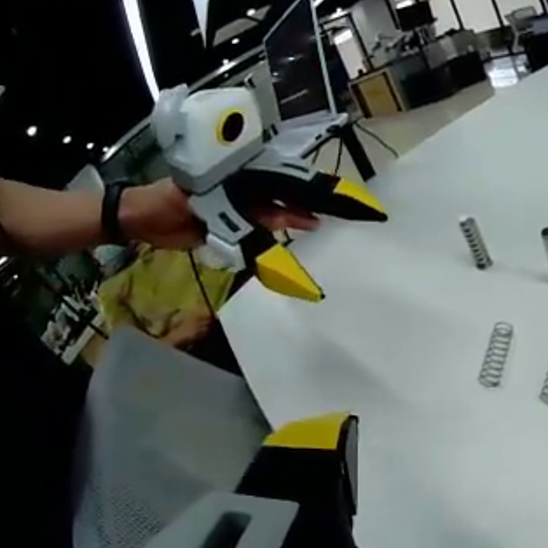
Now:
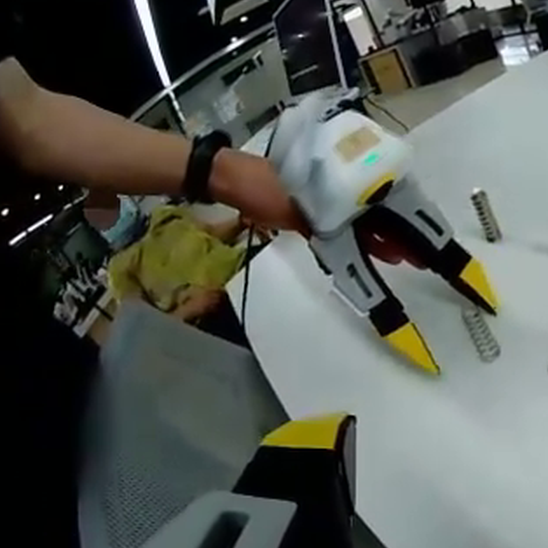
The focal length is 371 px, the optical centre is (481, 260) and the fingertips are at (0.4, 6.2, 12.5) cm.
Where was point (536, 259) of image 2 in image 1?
[526, 285]
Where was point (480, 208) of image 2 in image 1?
[470, 235]
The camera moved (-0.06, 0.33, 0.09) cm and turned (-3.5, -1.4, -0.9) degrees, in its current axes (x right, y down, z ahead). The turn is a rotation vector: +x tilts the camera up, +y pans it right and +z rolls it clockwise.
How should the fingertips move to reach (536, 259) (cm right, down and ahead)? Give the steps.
Match in image 1: (526, 285)
Lens distortion: small
Corrected for the turn = (526, 285) rotated by (3.5, 1.4, 0.9) degrees = (535, 263)
Shift in y = 263 - 259 = 4 px, too small to triangulate
Estimated depth ~ 33.4 cm
Right of the camera = (x - centre x) * depth / focal length = (536 - 481) * 33.4 / 371 = 5.0 cm
Down from the camera = (y - centre y) * depth / focal length = (259 - 260) * 33.4 / 371 = -0.1 cm
From the fingertips = (right, down, depth) - fingertips = (5.0, -0.1, 33.4) - (0.4, 6.2, 12.5) = (4.6, -6.3, 20.9) cm
Between the fingers? no
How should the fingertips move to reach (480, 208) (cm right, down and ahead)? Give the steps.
Match in image 1: (470, 235)
Lens distortion: small
Corrected for the turn = (470, 235) rotated by (3.5, 1.4, 0.9) degrees = (480, 212)
Shift in y = 212 - 208 = 4 px, too small to triangulate
Estimated depth ~ 34.8 cm
Right of the camera = (x - centre x) * depth / focal length = (480 - 481) * 34.8 / 371 = -0.1 cm
Down from the camera = (y - centre y) * depth / focal length = (208 - 260) * 34.8 / 371 = -4.9 cm
From the fingertips = (right, down, depth) - fingertips = (-0.1, -4.9, 34.8) - (0.4, 6.2, 12.5) = (-0.5, -11.1, 22.3) cm
Between the fingers? no
